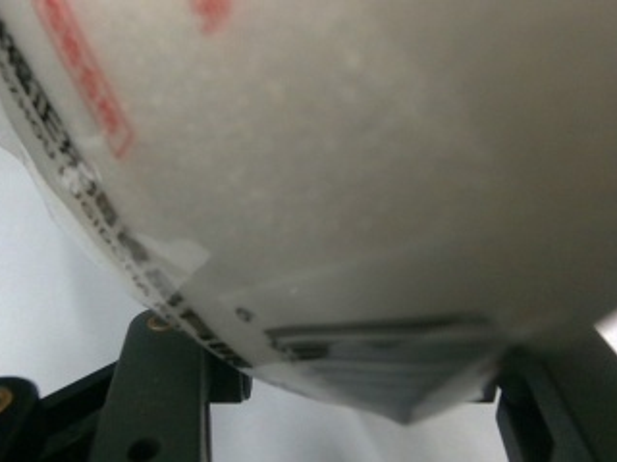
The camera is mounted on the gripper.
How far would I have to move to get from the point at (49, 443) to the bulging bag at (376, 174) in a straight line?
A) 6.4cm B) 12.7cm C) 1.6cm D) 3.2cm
A
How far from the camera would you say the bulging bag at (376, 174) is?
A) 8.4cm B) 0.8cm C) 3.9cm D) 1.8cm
C
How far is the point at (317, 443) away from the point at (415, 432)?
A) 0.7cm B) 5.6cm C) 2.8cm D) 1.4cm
C
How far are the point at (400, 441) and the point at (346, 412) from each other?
1.7cm
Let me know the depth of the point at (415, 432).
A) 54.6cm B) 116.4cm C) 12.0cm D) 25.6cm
C
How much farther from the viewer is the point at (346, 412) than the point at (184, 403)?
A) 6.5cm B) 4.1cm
A
